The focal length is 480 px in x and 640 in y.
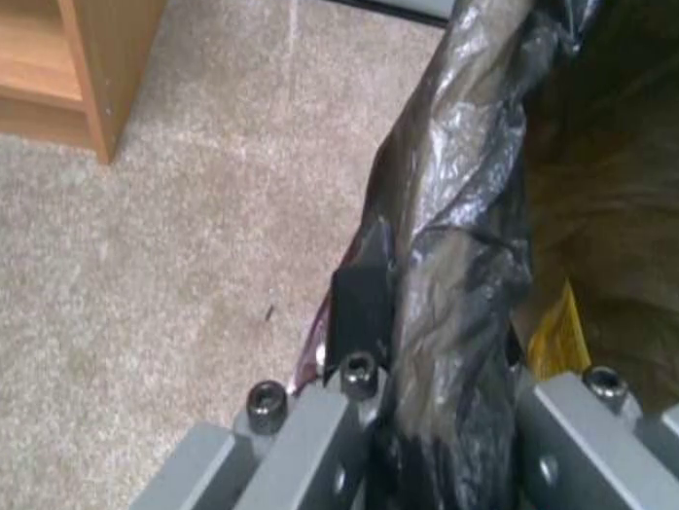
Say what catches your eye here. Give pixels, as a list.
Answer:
- crumpled liner (460, 204)

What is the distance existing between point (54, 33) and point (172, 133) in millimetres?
142

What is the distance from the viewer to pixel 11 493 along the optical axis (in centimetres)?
40.5

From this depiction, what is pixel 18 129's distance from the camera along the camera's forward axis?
0.545m

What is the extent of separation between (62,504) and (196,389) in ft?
0.394

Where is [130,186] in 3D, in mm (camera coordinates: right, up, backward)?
(-233, 58, -550)

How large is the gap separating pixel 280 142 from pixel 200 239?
14.5 cm

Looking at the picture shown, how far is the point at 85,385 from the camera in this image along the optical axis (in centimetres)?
45.0

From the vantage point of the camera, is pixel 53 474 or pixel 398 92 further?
pixel 398 92

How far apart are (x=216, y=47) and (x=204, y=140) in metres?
0.130

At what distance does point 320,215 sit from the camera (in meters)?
0.568

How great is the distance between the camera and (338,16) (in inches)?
29.20

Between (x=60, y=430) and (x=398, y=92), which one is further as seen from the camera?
(x=398, y=92)

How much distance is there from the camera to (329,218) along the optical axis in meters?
0.567

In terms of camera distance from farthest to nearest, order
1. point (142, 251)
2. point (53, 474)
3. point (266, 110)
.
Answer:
point (266, 110) > point (142, 251) > point (53, 474)

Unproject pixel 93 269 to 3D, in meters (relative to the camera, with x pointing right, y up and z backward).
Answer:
(-0.249, -0.010, -0.502)

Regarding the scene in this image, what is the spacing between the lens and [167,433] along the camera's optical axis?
1.426 feet

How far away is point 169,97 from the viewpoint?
0.611m
